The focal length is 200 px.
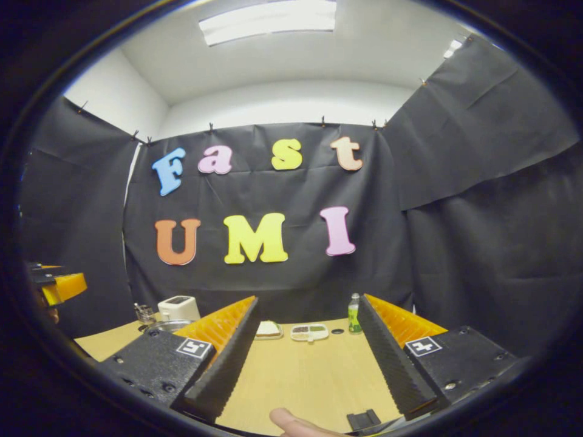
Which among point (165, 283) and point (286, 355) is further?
point (165, 283)

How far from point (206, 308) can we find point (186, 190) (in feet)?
2.699

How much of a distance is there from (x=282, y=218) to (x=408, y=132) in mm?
975

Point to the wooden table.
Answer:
(304,376)

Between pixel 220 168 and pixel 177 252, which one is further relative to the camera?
pixel 220 168

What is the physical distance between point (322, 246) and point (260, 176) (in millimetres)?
620

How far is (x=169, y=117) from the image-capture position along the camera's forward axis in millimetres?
1760

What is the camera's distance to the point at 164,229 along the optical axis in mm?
1019

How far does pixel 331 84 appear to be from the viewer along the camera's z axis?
182.5cm

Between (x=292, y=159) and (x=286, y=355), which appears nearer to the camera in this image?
(x=286, y=355)

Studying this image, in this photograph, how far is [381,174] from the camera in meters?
1.130

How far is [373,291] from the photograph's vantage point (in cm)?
96.2

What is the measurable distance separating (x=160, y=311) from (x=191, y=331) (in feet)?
2.694

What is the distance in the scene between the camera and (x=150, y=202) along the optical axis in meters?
1.051

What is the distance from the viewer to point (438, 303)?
0.634m

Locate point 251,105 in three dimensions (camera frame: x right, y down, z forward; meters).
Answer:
(-0.459, -1.375, 1.752)

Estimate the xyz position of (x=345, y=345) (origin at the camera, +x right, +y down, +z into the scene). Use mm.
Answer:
(184, 521, 545)

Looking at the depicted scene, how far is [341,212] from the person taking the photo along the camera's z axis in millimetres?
1091
